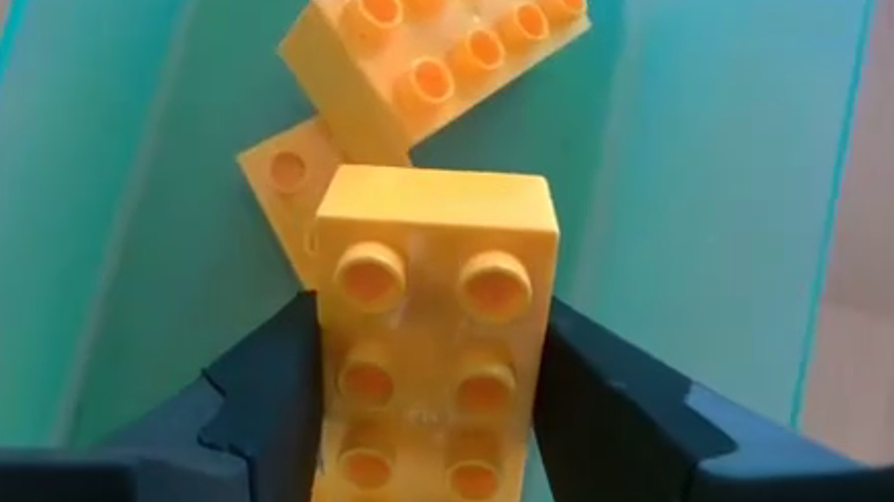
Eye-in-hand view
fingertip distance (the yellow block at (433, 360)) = 19 mm
